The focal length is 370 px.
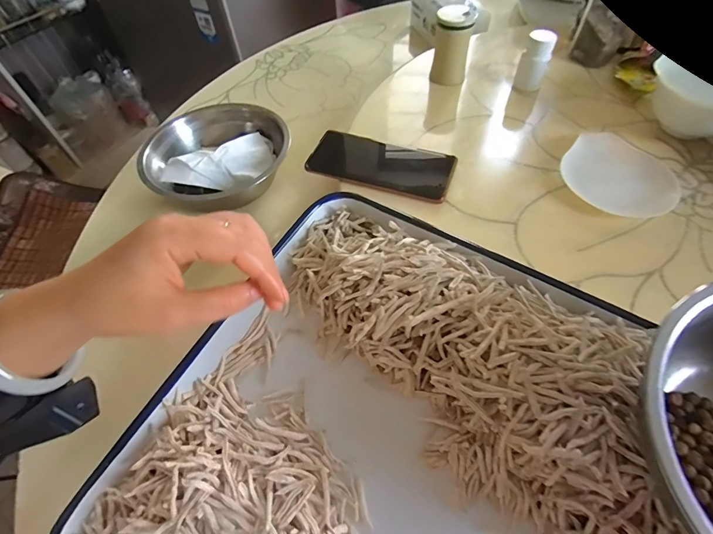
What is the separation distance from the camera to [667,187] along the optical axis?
14.61 inches

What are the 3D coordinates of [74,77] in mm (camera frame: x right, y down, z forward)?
(-1015, -683, 1330)

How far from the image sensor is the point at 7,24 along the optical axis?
106.9 cm

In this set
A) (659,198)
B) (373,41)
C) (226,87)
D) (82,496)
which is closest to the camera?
(82,496)

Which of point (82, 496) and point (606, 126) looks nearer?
point (82, 496)

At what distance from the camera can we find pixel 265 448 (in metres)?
0.265

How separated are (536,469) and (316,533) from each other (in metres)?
0.145

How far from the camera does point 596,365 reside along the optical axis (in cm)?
23.3

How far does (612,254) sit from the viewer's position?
0.343 metres

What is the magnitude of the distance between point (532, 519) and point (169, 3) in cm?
170.4

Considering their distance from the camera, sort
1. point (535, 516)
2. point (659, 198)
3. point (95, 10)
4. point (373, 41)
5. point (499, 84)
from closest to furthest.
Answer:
point (535, 516) → point (659, 198) → point (499, 84) → point (373, 41) → point (95, 10)

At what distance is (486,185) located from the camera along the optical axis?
0.398 meters

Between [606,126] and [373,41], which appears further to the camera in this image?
[373,41]

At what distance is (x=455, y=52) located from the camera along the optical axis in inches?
18.86

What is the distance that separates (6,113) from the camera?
1.233 m

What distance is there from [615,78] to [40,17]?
1.530 m

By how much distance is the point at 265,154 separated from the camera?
462mm

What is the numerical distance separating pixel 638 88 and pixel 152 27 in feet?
5.076

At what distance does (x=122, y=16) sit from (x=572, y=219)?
5.348 feet

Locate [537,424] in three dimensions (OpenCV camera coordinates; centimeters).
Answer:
(11.4, 9.8, 23.1)

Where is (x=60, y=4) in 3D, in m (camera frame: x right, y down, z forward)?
(-0.927, -0.822, 1.154)

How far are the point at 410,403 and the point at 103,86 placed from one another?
171.2cm

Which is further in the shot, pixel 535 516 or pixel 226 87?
pixel 226 87
